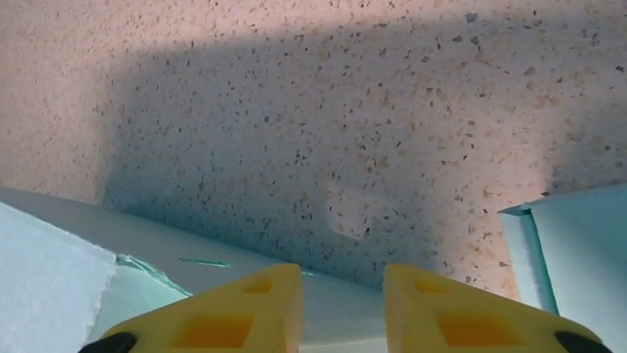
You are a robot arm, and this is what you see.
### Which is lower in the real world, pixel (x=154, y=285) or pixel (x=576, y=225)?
pixel (x=576, y=225)

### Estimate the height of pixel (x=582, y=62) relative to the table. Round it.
0 centimetres

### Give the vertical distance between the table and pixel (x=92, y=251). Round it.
10 centimetres

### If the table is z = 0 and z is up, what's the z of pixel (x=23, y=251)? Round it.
10 centimetres

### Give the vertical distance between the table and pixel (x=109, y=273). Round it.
10 centimetres

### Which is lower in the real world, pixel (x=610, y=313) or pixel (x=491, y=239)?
pixel (x=491, y=239)

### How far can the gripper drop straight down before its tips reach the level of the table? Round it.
8 centimetres

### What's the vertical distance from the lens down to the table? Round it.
16 centimetres

